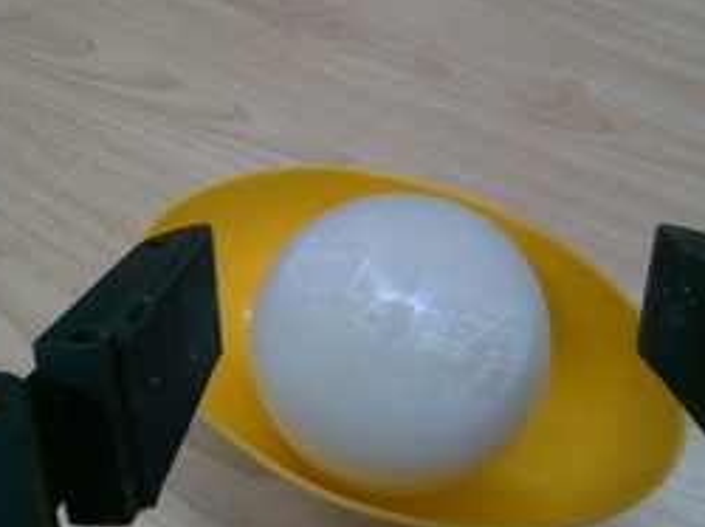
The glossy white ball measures 64 mm across.
